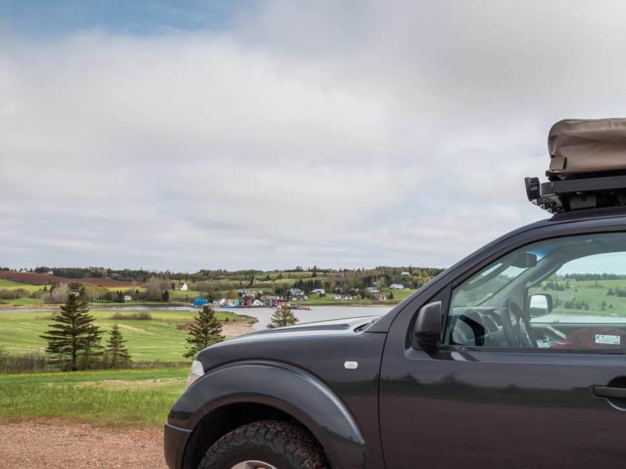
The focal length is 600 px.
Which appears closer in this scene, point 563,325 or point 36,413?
point 563,325

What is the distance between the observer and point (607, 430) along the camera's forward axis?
2.40 metres

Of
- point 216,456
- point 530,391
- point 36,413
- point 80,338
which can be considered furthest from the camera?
point 80,338

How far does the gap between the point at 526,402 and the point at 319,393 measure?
3.30 ft

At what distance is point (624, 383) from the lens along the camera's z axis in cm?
240

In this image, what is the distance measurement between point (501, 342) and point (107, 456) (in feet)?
16.8

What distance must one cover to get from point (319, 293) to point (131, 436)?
43674 mm

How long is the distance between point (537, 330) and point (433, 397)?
62 centimetres

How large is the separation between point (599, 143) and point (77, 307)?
227ft

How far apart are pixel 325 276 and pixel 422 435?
68.2 m

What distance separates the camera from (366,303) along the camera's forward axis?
7.84 metres

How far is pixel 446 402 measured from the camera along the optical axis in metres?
2.75

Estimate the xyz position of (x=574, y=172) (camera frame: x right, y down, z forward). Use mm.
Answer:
(1187, -284, 2713)

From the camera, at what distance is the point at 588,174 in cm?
276

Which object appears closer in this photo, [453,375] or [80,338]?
[453,375]

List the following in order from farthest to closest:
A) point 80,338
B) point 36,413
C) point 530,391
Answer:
point 80,338 → point 36,413 → point 530,391

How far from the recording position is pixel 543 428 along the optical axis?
2.54 m

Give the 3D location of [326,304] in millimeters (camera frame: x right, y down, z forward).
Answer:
(955, 4854, 41522)

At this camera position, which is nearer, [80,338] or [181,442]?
[181,442]

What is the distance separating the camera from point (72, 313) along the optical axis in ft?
213

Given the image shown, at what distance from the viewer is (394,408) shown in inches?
113

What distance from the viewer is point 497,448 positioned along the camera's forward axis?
262cm

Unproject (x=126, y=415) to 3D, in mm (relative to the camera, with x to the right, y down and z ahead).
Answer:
(-2634, 2568, 8528)
